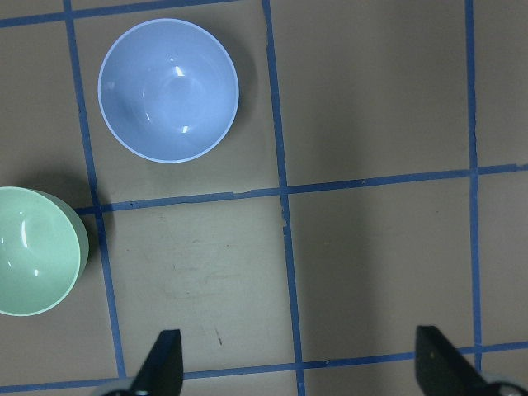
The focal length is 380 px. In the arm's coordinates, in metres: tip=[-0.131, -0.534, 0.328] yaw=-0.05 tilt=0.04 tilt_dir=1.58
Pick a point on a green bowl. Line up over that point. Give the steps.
Green bowl: at (43, 234)
Where the gripper would land: (278, 224)
Error right in the picture ≈ -0.304 m
Error up in the picture ≈ -0.007 m
Picture right, in the arm's axes = (cos(yaw), sin(yaw)) = (cos(-0.05), sin(-0.05)) = (0.999, -0.050)
Picture up, in the arm's axes = (-sin(yaw), cos(yaw)) = (0.050, 0.999)
Move = error right × picture right + error up × picture up = -0.304 × (0.999, -0.050) + (-0.007) × (0.050, 0.999) = (-0.304, 0.008) m
Goal = tip + move = (-0.131, -0.534) + (-0.304, 0.008) = (-0.435, -0.526) m
Length of the move = √((-0.304)² + 0.008²) = 0.304 m
Lined up before moving (within 0.02 m)? 0.304 ≥ 0.02, so no
